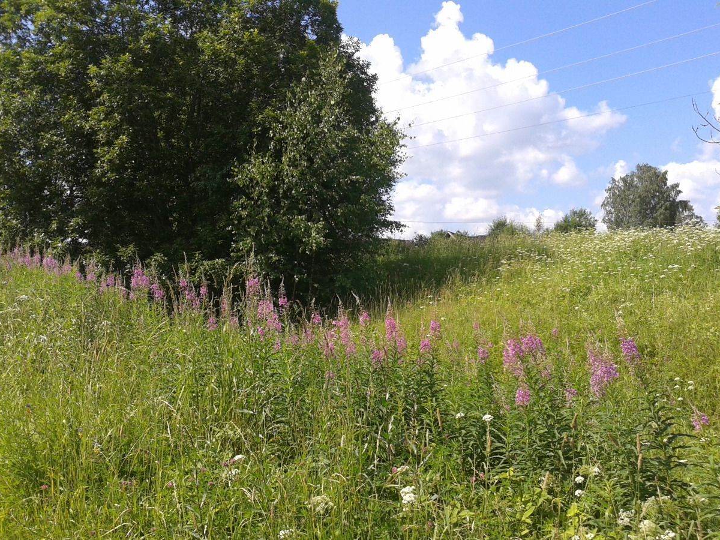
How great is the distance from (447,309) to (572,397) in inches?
257

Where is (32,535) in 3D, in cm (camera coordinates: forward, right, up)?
(283, -178, -144)

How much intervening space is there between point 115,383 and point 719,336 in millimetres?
7063

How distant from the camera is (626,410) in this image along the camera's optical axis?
3112 mm

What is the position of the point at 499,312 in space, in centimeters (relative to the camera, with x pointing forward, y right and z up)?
(893, 240, -73)

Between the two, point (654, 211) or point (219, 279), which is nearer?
point (219, 279)

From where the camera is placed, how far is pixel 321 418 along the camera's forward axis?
3467 mm

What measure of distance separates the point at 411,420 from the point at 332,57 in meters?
11.0

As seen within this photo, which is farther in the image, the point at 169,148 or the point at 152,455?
the point at 169,148

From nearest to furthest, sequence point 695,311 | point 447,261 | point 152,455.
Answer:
point 152,455 < point 695,311 < point 447,261

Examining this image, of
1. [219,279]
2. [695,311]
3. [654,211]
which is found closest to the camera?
[695,311]

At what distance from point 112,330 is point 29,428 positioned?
5.80 ft

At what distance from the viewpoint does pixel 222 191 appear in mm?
12820

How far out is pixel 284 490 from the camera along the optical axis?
2.72m

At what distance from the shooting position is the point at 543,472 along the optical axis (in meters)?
2.95

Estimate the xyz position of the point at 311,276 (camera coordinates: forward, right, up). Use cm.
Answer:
(1229, -114, -16)

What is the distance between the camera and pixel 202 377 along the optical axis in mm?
3989

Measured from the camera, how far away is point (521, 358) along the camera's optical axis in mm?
3742

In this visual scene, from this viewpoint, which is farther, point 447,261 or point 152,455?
point 447,261

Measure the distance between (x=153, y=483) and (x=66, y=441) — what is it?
71 cm

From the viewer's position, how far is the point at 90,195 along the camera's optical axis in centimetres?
1248

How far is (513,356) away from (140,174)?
1197cm

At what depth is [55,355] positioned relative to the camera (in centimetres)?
464
